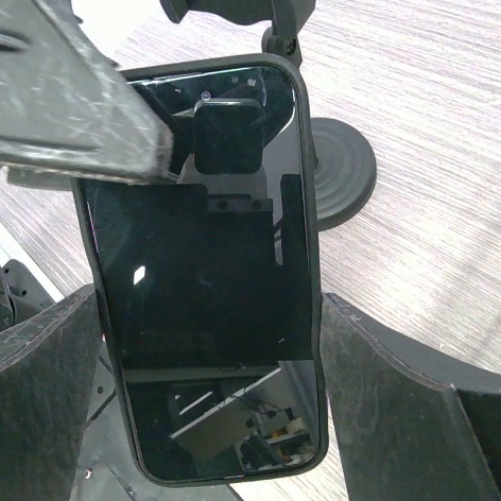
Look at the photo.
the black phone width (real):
7 centimeters
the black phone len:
14 centimeters
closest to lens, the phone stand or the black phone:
the black phone
